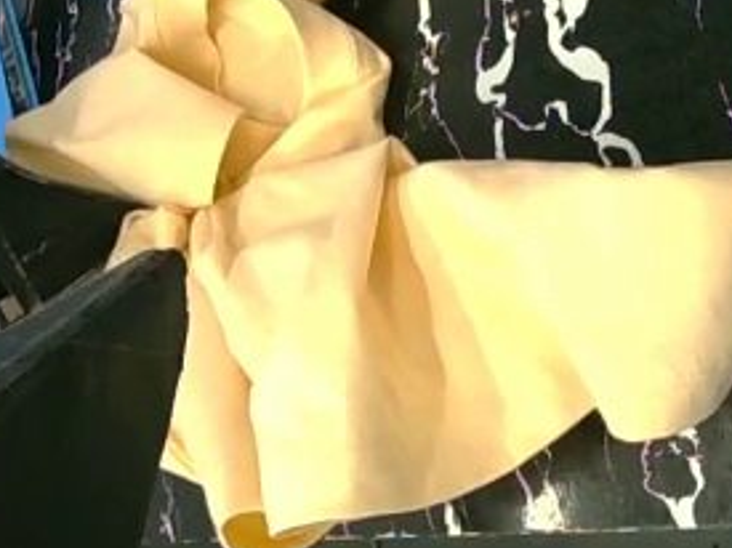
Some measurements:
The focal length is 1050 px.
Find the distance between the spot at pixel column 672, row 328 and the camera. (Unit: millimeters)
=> 312 mm
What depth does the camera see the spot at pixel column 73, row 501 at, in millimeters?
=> 118 mm
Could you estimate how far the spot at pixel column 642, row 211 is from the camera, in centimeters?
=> 31.8 cm
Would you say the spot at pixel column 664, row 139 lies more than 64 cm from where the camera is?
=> No
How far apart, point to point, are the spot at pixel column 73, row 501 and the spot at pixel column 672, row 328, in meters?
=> 0.230 m
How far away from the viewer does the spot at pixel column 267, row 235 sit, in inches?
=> 15.9 in
